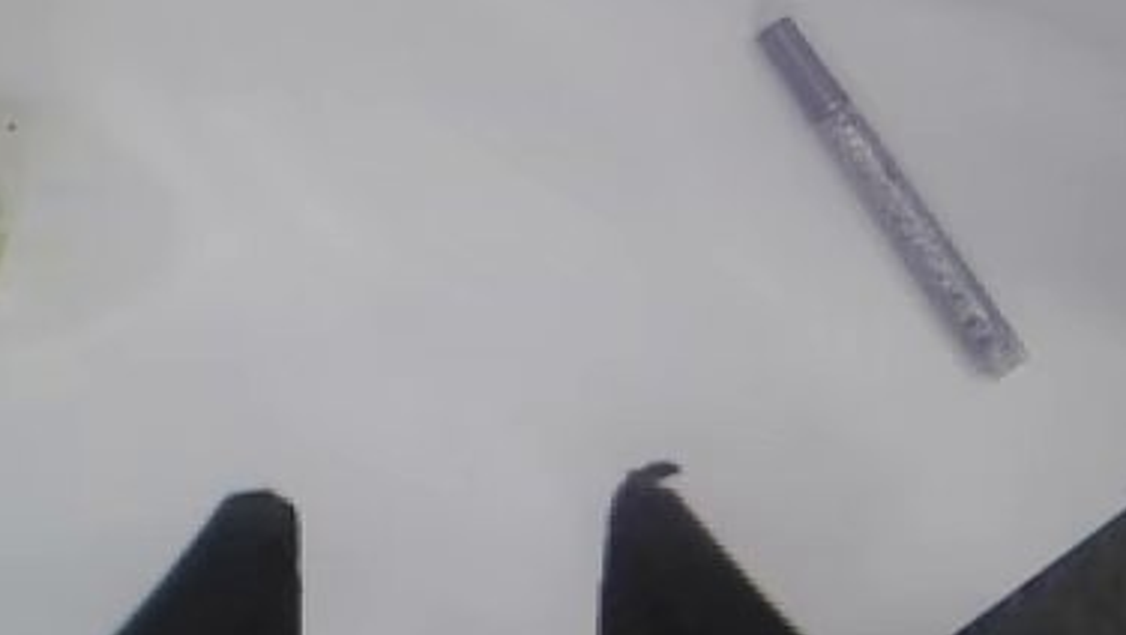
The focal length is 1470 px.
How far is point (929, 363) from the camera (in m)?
0.459
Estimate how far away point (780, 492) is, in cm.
44.8
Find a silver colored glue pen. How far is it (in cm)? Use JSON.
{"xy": [887, 196], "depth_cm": 45.3}
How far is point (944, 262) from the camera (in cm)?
45.3
